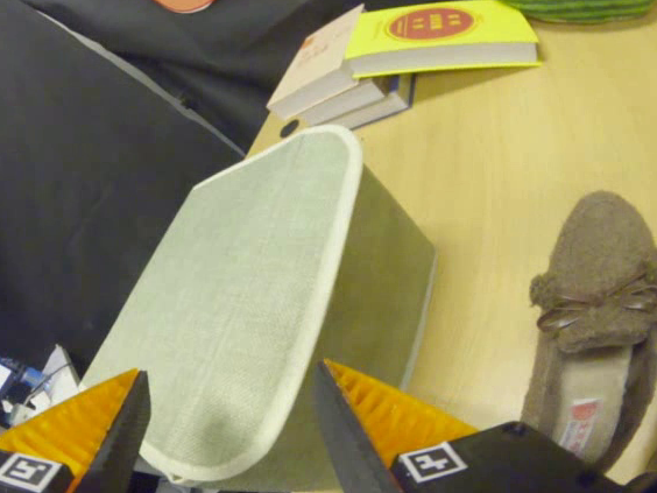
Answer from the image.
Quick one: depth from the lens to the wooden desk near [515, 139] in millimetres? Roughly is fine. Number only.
363
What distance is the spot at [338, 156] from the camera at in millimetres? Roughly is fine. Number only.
234
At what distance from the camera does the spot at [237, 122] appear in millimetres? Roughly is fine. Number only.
1126
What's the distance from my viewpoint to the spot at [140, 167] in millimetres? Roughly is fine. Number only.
1024
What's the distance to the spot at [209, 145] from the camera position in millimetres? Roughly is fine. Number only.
1116
